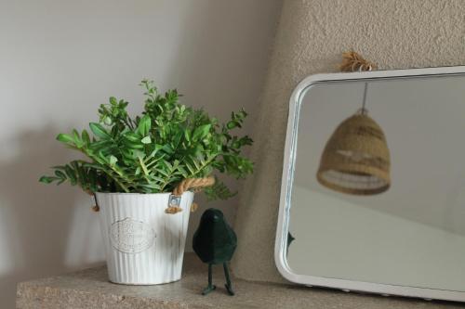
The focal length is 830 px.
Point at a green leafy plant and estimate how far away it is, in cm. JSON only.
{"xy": [153, 148], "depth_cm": 122.5}
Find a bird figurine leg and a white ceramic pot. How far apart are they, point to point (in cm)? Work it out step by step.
Bird figurine leg: pixel (228, 279), depth ≈ 120.7 cm
White ceramic pot: pixel (143, 237), depth ≈ 123.8 cm
Gap in the image plane ≈ 14.0 cm
Depth gap = 123.8 - 120.7 = 3.1 cm
Total distance = √(gap in the image plane² + depth gap²) = √(14.0² + 3.1²) = 14.3 cm
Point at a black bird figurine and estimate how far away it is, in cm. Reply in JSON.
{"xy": [215, 245], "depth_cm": 118.4}
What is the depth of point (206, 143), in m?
1.238
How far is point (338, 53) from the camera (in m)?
1.290
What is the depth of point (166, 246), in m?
1.260
